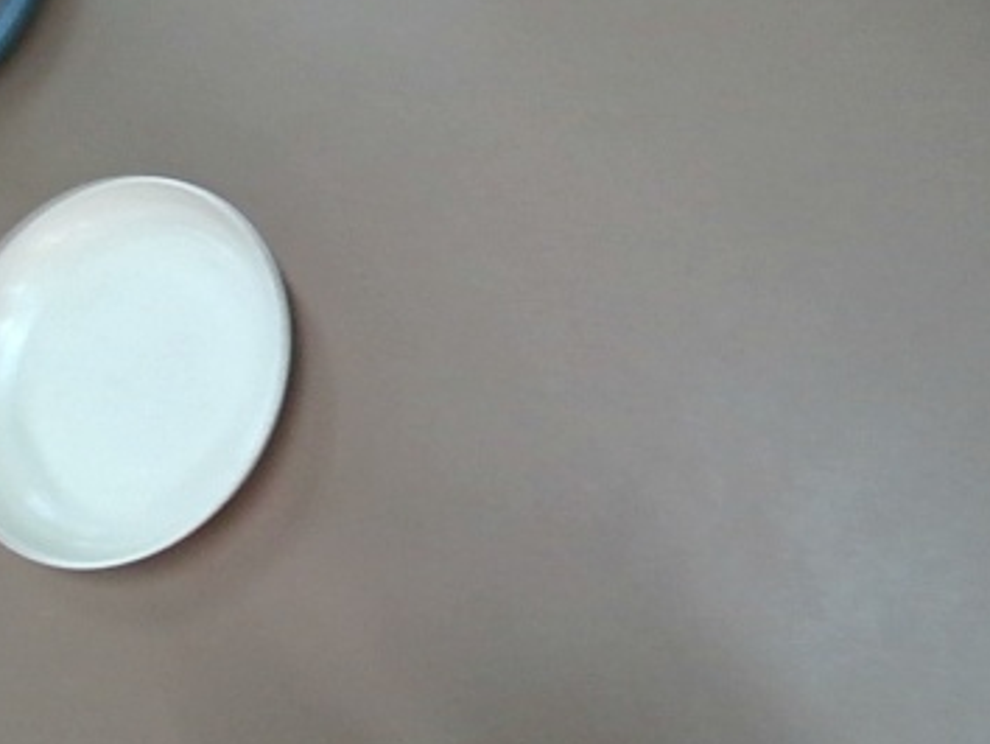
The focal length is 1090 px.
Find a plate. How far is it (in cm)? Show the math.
Location: (118, 345)
Edges: (22, 554), (204, 191)
Size in pixels = √((204 − 22)² + (554 − 191)²) = 406 px
Actual size ≈ 19.9 cm
Depth = focal length × actual size ÷ size in pixels = 1090 × 19.9 ÷ 406 = 53.4 cm
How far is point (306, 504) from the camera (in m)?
0.50
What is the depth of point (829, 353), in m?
0.43
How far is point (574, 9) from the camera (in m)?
0.50
